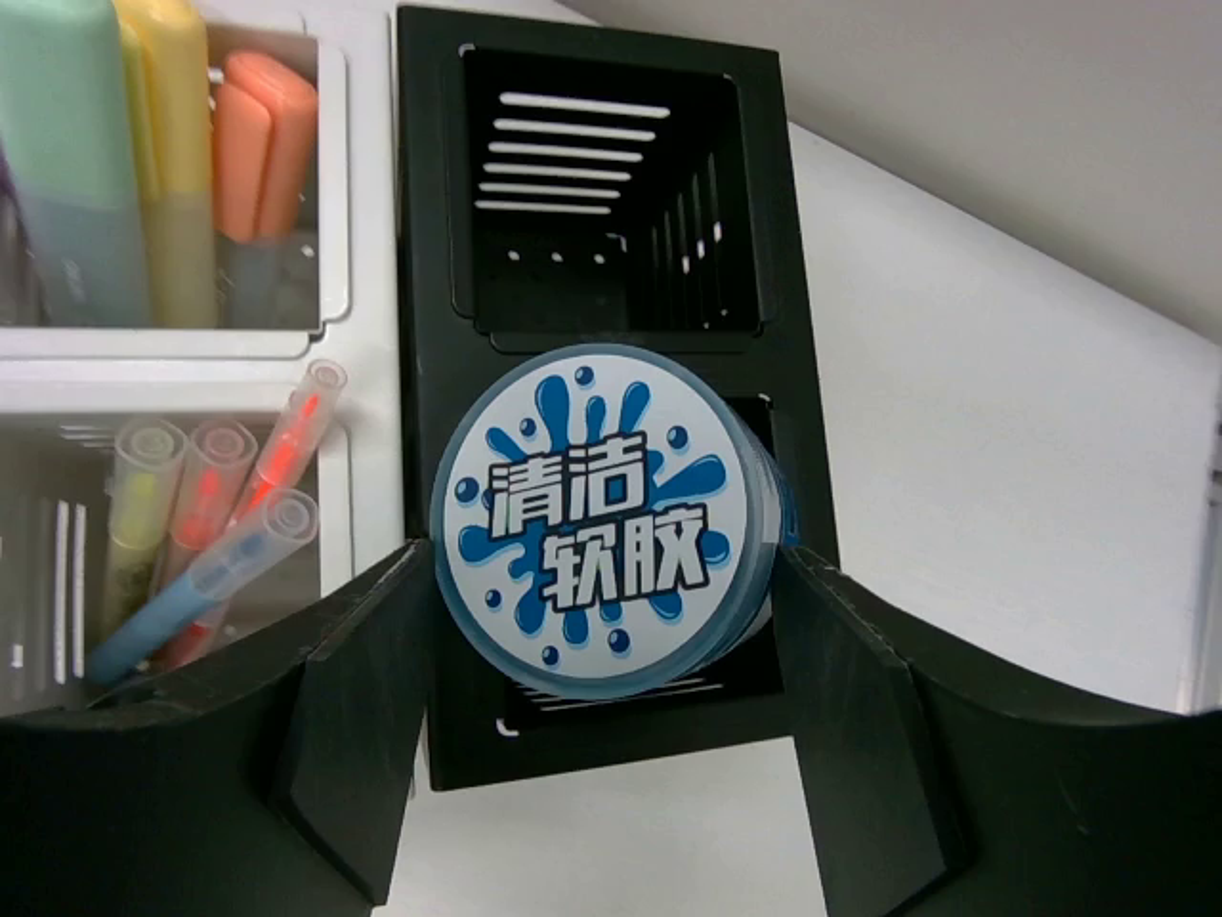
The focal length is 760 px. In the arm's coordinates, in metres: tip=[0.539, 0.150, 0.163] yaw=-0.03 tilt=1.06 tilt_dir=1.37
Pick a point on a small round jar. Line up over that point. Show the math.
Small round jar: at (608, 518)
Spot straight below the gripper: (604, 560)
Offset right in the picture ≈ -0.002 m
Offset up in the picture ≈ 0.007 m
Picture right, in the arm's axes = (cos(yaw), sin(yaw)) = (cos(-0.03), sin(-0.03)) = (1.000, -0.030)
Picture up, in the arm's axes = (-sin(yaw), cos(yaw)) = (0.030, 1.000)
Move = offset right × picture right + offset up × picture up = -0.002 × (1.000, -0.030) + 0.007 × (0.030, 1.000) = (-0.002, 0.007) m
New position = tip + move = (0.539, 0.150) + (-0.002, 0.007) = (0.537, 0.157) m
Distance to move = √((-0.002)² + 0.007²) = 0.007 m
Lined up already (within 0.02 m)? 0.007 < 0.02, so yes
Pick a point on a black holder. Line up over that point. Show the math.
Black holder: at (762, 230)
Spot straight below the gripper: (604, 560)
Offset right in the picture ≈ 0.053 m
Offset up in the picture ≈ 0.090 m
Picture right, in the arm's axes = (cos(yaw), sin(yaw)) = (cos(-0.03), sin(-0.03)) = (1.000, -0.030)
Picture up, in the arm's axes = (-sin(yaw), cos(yaw)) = (0.030, 1.000)
Move = offset right × picture right + offset up × picture up = 0.053 × (1.000, -0.030) + 0.090 × (0.030, 1.000) = (0.056, 0.088) m
New position = tip + move = (0.539, 0.150) + (0.056, 0.088) = (0.595, 0.238) m
Distance to move = √(0.056² + 0.088²) = 0.104 m
Lined up already (within 0.02 m)? 0.104 ≥ 0.02, so no
